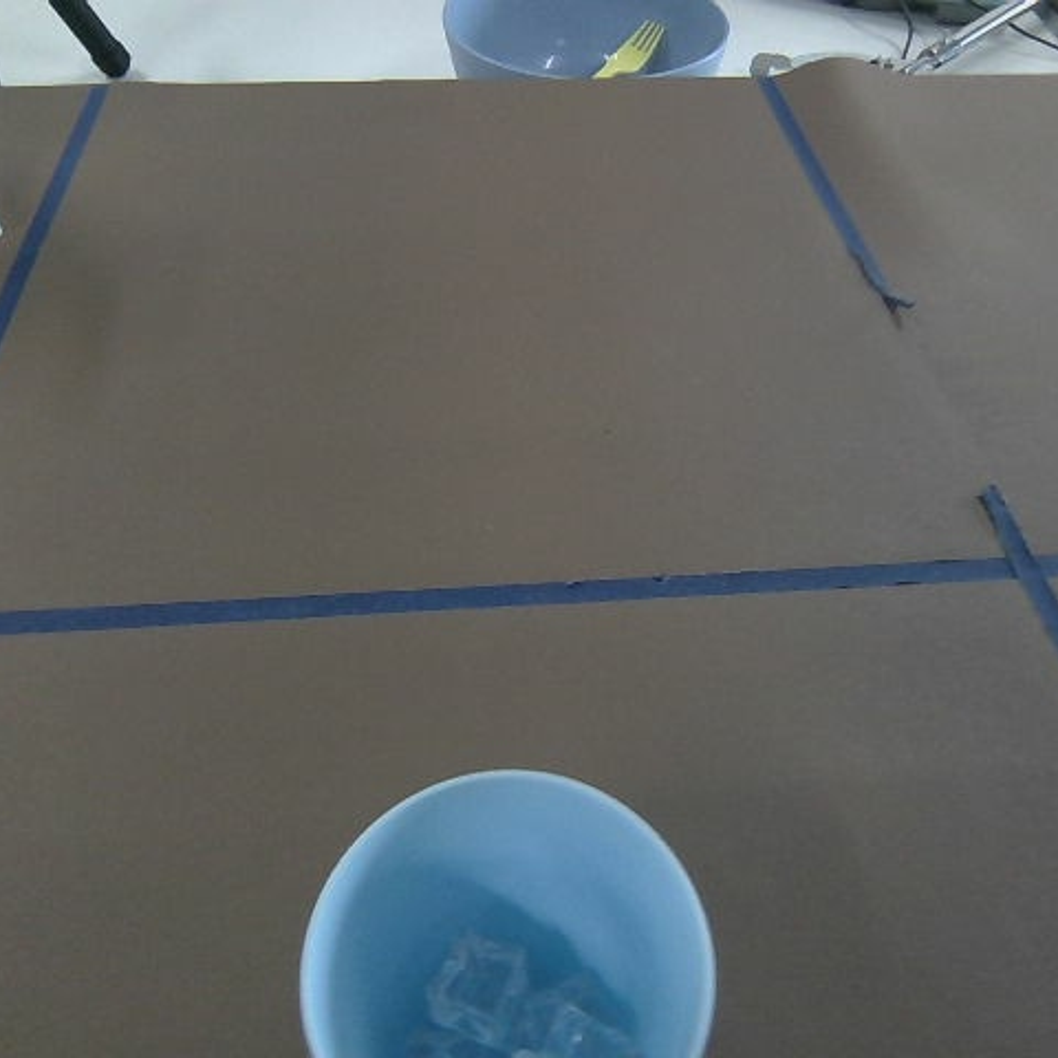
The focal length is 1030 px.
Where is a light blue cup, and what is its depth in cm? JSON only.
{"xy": [505, 922], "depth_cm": 24.1}
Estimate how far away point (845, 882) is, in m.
0.291
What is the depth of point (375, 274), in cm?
48.2
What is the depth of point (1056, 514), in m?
0.391
